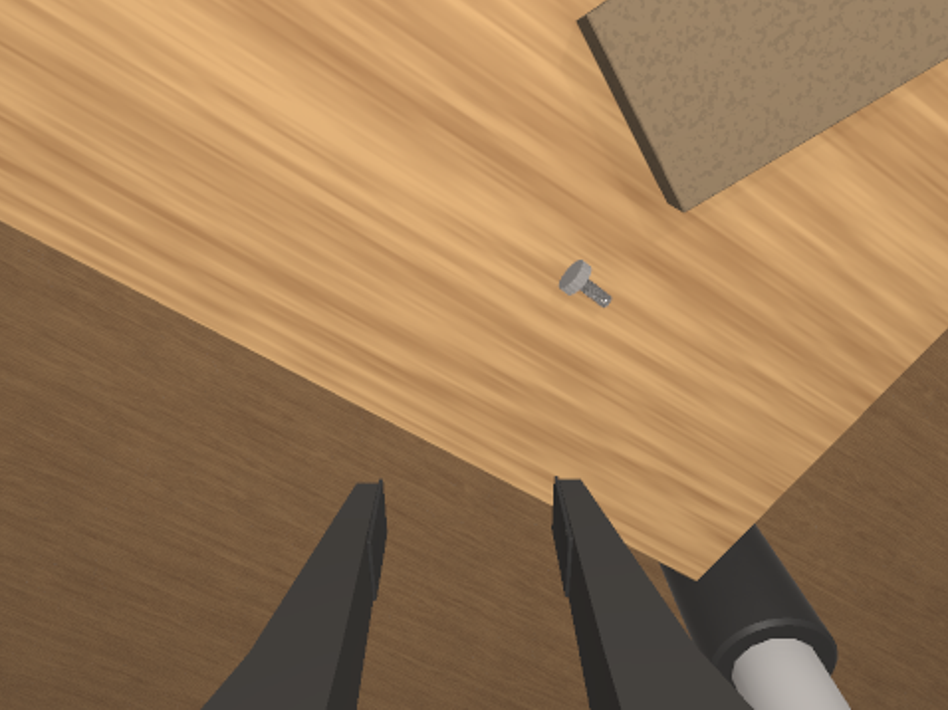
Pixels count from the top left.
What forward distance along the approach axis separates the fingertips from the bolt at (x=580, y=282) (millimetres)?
That'd be 196 mm.
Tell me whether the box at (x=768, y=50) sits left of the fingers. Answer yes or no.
no
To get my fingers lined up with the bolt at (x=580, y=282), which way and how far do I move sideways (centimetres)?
About 6.0 cm right, I think.
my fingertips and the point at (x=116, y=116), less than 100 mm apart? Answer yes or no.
no
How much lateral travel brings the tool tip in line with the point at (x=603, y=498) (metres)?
Roughly 0.090 m right.
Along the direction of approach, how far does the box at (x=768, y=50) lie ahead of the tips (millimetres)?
190 mm in the pointing direction.
